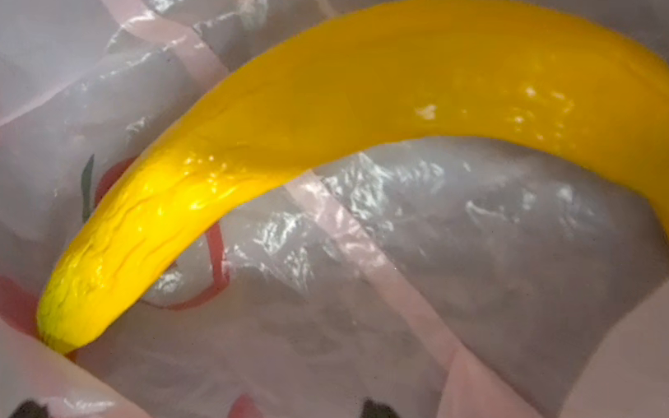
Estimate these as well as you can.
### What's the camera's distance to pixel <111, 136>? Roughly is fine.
Its depth is about 16 cm.

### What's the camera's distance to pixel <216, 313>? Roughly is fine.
Its depth is about 18 cm.

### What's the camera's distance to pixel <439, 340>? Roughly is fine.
Its depth is about 17 cm.

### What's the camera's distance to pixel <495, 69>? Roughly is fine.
Its depth is about 12 cm.

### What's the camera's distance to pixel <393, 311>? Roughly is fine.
Its depth is about 17 cm.

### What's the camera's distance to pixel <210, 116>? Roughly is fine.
Its depth is about 13 cm.

